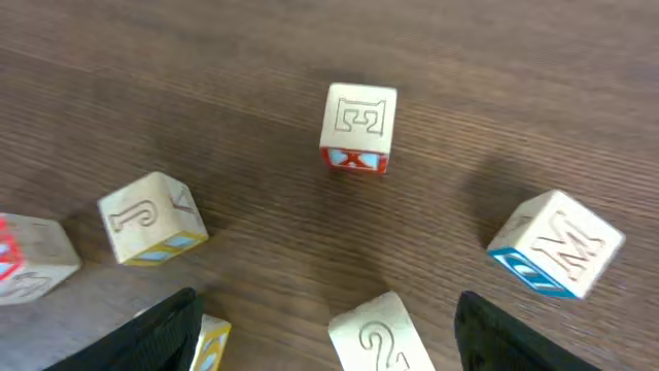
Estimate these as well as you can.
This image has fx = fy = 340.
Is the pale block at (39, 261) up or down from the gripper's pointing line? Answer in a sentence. For pointing at the pale block at (39, 261), the required vertical shift in the gripper's own frame is down.
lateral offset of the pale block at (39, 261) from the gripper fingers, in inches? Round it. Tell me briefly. About 5 inches left.
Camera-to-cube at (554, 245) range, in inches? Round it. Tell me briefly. About 5 inches from the camera.
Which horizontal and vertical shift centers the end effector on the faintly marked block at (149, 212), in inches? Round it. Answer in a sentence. Move 3 inches left and 0 inches up to align with the faintly marked block at (149, 212).
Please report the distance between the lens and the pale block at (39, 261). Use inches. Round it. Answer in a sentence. I'd say 6 inches.
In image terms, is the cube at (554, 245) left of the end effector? no
